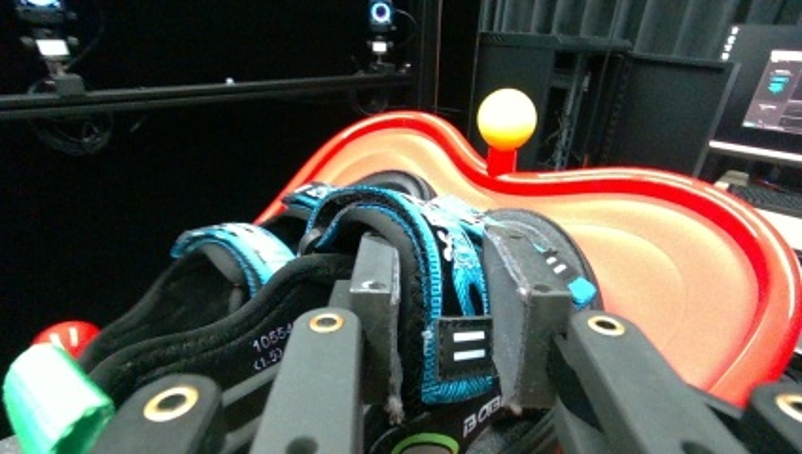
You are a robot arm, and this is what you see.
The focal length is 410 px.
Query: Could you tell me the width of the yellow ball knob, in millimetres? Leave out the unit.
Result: 33
